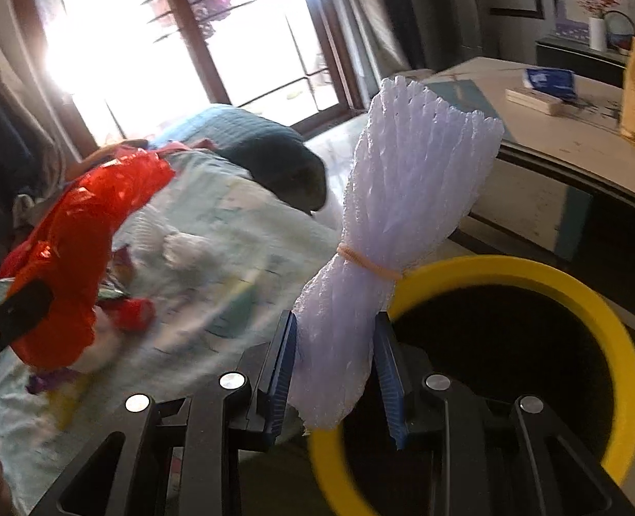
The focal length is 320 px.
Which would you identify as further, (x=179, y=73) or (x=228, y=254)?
(x=179, y=73)

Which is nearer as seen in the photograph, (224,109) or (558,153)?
(558,153)

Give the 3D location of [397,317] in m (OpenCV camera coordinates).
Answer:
(0.073, 0.055, 0.281)

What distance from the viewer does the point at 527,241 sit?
26.51 inches

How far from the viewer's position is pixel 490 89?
74.4 centimetres

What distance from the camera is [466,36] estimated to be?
1.566 metres

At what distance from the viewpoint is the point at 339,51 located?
5.736ft

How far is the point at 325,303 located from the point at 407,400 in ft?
0.171

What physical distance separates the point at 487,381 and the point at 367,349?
0.294 meters

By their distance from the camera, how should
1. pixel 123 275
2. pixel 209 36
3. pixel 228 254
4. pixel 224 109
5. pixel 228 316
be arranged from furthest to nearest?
pixel 209 36
pixel 224 109
pixel 123 275
pixel 228 254
pixel 228 316

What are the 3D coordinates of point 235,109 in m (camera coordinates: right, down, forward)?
(-0.347, -0.611, 1.182)

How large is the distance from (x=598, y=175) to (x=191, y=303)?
2.171 ft

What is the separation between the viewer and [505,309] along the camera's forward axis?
269 mm

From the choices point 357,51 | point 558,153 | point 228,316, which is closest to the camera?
point 228,316

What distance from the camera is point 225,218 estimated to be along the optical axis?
1.183ft

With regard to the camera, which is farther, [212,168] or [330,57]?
[330,57]

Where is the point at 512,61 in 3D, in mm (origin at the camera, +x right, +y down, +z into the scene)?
(1400, -1421, 1634)

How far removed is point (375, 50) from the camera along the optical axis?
63.40 inches

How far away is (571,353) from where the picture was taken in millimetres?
217

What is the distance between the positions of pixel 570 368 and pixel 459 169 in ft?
0.879

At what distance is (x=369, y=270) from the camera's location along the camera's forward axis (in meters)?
0.117

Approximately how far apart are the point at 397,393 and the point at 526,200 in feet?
2.322

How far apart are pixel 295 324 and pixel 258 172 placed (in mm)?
787
